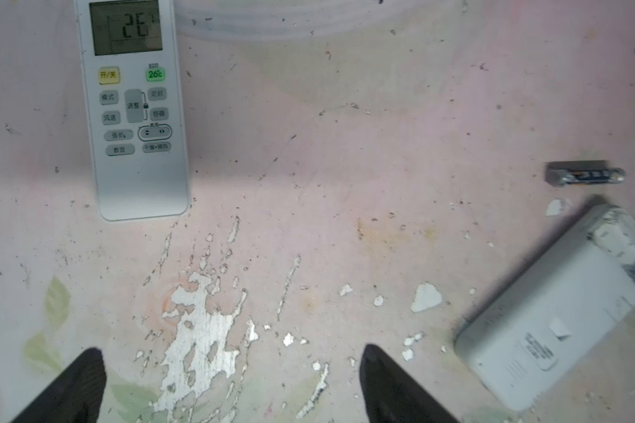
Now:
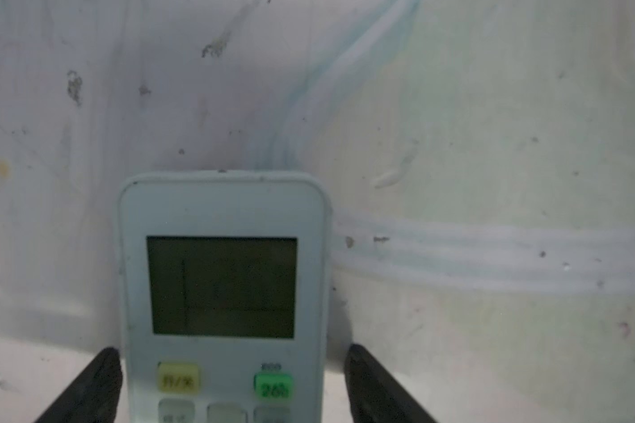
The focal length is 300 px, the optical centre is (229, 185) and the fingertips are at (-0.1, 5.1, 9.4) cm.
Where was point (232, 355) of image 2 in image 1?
[134, 61]
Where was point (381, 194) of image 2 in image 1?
out of view
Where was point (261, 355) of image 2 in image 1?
[148, 59]
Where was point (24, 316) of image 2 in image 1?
[24, 84]
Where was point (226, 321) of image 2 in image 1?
[130, 45]
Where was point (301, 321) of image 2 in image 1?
[164, 40]
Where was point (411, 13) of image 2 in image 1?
out of view
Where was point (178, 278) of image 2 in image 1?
[105, 26]
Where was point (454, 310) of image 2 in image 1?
[249, 53]
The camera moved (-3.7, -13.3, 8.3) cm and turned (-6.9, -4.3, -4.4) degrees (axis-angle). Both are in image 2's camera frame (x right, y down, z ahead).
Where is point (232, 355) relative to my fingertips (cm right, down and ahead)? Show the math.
Same point in image 1: (134, 61)
Lens distortion: small, but non-square pixels can throw off triangulation
Estimated depth ≈ 8.4 cm
Right of the camera ≈ 0.1 cm
Down from the camera ≈ 4.4 cm
Offset = (right, down, depth) − fingertips = (0.1, 4.4, 8.4) − (-0.1, 5.1, 9.4) = (0.2, -0.7, -1.0) cm
Between the fingers? maybe
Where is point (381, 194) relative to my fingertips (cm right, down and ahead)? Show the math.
Same point in image 1: out of view, so can't triangulate
Estimated depth ≈ 8.8 cm
Right of the camera = (x − centre x) × depth / focal length = (381 − 229) × 8.8 / 300 = 4.5 cm
Down from the camera = (y − centre y) × depth / focal length = (194 − 185) × 8.8 / 300 = 0.3 cm
Offset = (right, down, depth) − fingertips = (4.5, 0.3, 8.8) − (-0.1, 5.1, 9.4) = (4.6, -4.8, -0.6) cm
Between the fingers? no
